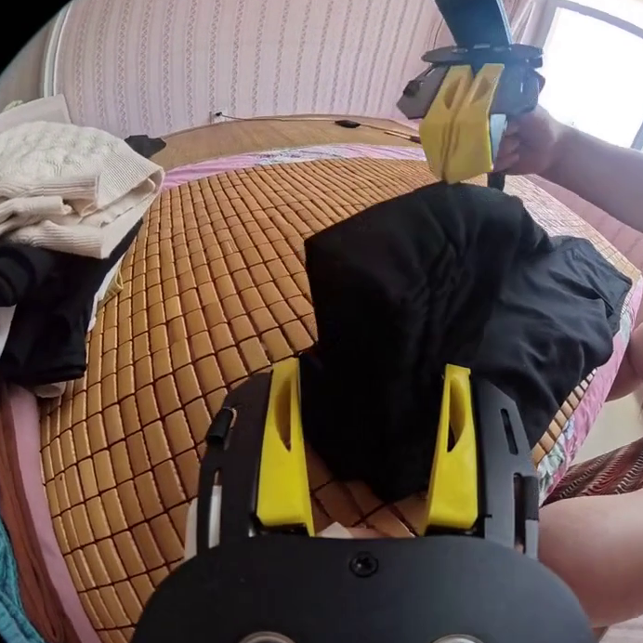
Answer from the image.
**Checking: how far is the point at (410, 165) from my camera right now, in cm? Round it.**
88 cm

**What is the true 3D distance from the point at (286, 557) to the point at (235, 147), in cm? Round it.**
126 cm

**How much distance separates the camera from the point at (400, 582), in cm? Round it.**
3 cm

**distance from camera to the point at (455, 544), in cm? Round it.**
4 cm

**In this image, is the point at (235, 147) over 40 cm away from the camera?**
Yep

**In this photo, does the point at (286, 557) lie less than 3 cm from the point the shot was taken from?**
Nope

